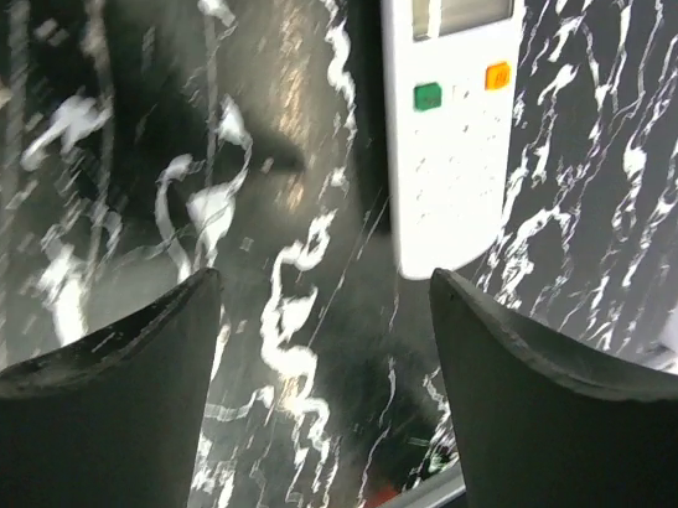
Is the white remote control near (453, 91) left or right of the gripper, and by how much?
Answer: right 43 mm
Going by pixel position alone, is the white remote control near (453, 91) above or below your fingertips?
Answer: above
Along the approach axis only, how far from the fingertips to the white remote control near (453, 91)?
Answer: 60 mm
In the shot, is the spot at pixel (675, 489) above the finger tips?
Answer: no
